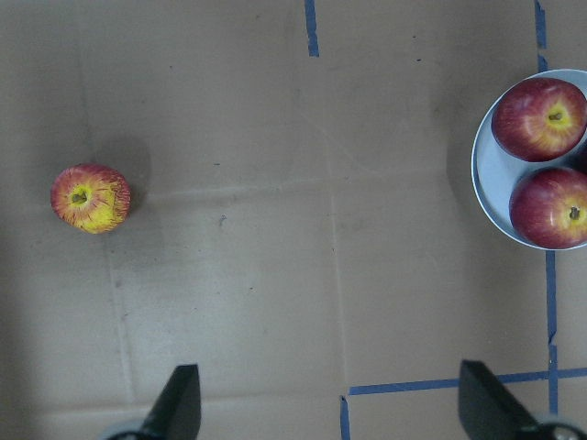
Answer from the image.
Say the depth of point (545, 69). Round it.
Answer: roughly 0.44 m
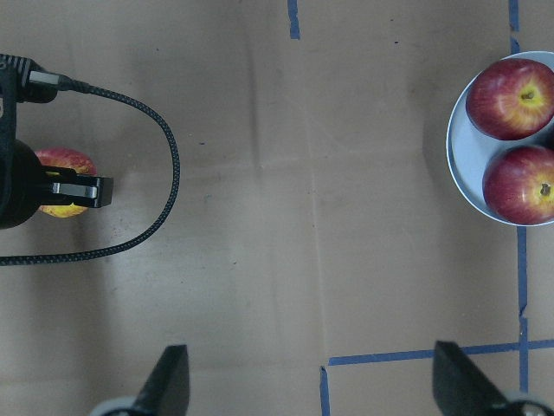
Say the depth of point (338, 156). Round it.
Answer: roughly 0.45 m
